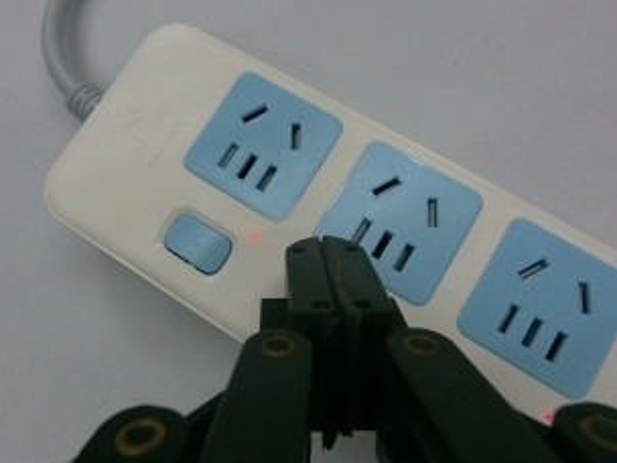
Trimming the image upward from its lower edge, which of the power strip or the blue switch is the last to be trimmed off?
The power strip
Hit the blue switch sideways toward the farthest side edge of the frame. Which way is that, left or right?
Right
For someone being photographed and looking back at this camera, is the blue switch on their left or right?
Right
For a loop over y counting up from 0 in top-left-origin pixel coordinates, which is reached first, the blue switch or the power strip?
The power strip
